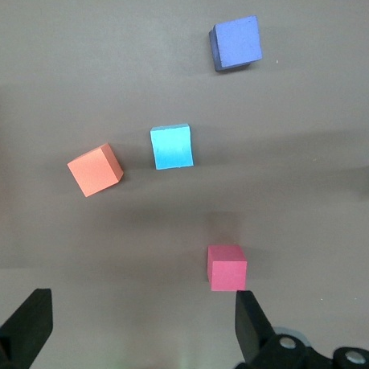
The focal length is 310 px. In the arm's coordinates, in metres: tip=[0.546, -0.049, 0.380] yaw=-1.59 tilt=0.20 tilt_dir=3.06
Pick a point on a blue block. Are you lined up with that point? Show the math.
Blue block: pixel (171, 146)
Going straight down, the gripper lands at: (160, 158)
Gap right in the picture ≈ 0.016 m
Gap up in the picture ≈ 0.018 m
Picture right, in the arm's axes = (cos(yaw), sin(yaw)) = (cos(-1.59), sin(-1.59)) = (-0.019, -1.000)
Picture up, in the arm's axes = (-sin(yaw), cos(yaw)) = (1.000, -0.019)
Move = gap right * picture right + gap up * picture up = 0.016 * (-0.019, -1.000) + 0.018 * (1.000, -0.019) = (0.018, -0.016) m
Target = tip + move = (0.546, -0.049) + (0.018, -0.016) = (0.564, -0.065) m
Length of the move = sqrt(0.018^2 + (-0.016)^2) = 0.024 m
Lined up (within 0.02 m)? 0.024 >= 0.02, so no
